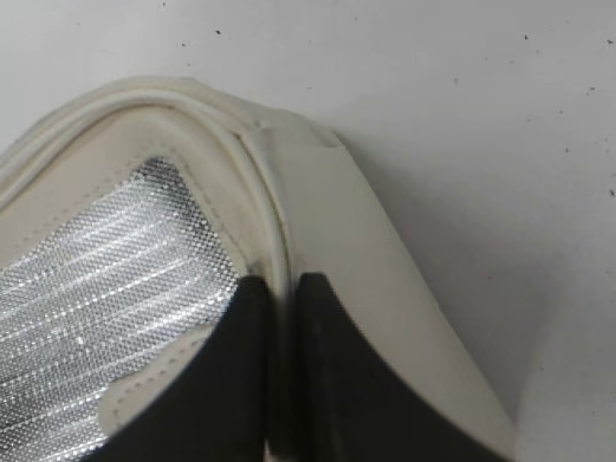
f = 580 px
[request] Tell me the distance from the camera to point (20, 38).
[reply] 29 cm
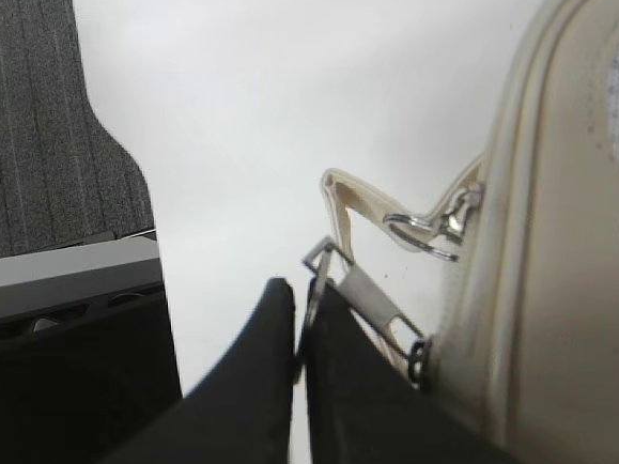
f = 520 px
[request] Tell me the distance from the camera to point (241, 220).
[reply] 25 cm
